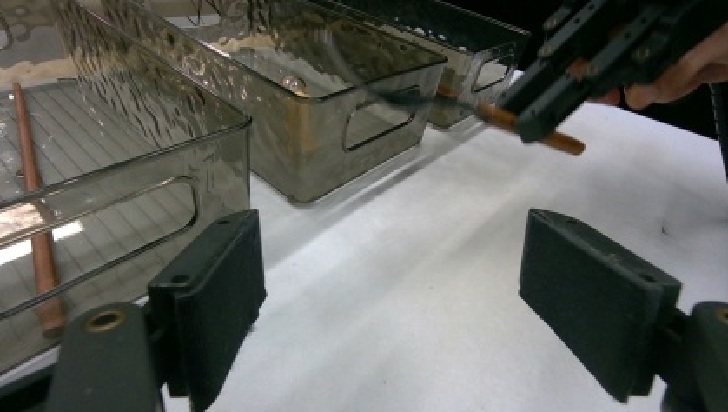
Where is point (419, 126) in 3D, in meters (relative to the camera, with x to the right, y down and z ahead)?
(0.047, -0.067, 0.316)

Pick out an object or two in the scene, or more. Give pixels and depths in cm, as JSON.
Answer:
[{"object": "fork handle", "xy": [563, 143], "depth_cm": 24.4}]

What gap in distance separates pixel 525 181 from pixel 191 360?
308 millimetres

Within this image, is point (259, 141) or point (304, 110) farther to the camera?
point (259, 141)

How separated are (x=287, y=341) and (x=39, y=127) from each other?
0.249 metres

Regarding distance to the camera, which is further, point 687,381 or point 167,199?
point 167,199

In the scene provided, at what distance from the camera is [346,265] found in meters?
0.217

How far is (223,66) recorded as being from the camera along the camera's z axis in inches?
9.20

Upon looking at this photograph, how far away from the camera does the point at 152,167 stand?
14.4 cm

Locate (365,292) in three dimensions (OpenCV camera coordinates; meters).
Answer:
(0.001, 0.047, 0.204)

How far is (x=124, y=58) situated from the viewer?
24.3 centimetres

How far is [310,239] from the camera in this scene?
0.228 meters

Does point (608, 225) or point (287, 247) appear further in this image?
point (608, 225)

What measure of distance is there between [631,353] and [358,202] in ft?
0.665

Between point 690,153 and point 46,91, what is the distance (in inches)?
25.46

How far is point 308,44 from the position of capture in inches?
15.26

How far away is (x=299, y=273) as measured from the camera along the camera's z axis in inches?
8.13

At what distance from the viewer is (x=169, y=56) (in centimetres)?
27.4
